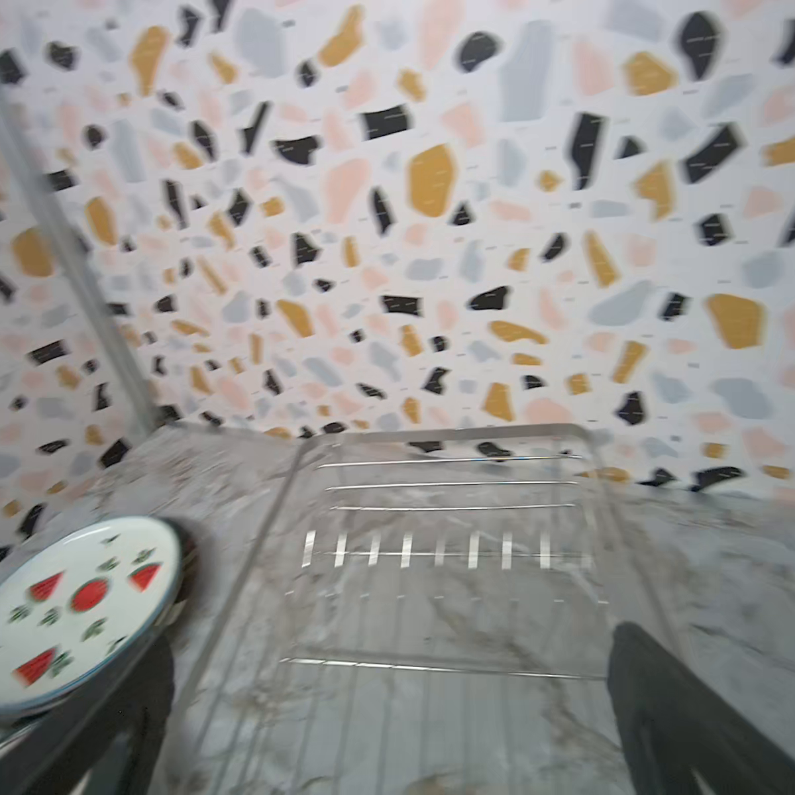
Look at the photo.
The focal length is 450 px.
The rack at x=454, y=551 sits 16.2 in from the gripper's fingertips.
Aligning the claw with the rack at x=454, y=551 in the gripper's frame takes 2.8 in to the right and 10.8 in down.
